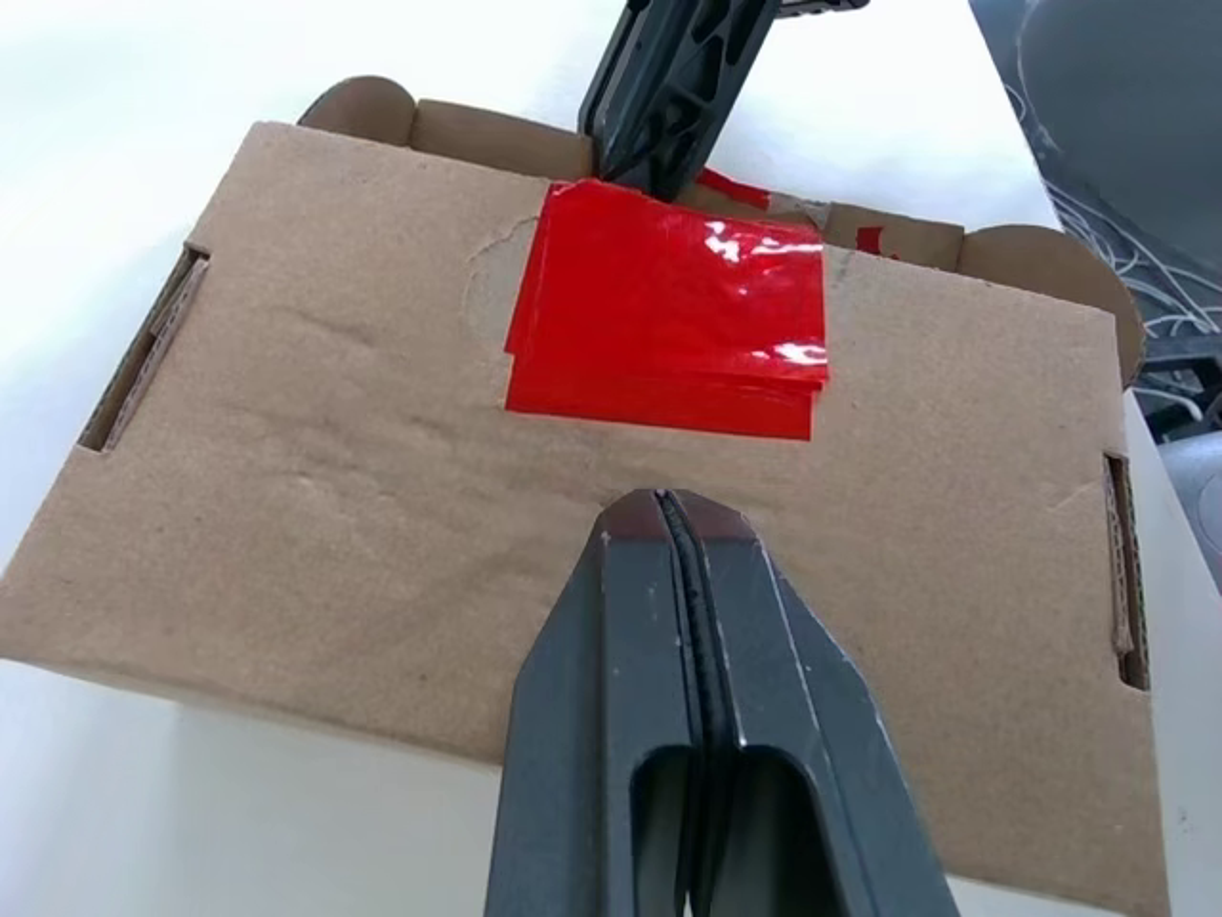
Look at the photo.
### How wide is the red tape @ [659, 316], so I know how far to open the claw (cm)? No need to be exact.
5 cm

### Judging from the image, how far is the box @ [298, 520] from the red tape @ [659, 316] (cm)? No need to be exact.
6 cm

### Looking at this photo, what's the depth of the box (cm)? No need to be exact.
10 cm

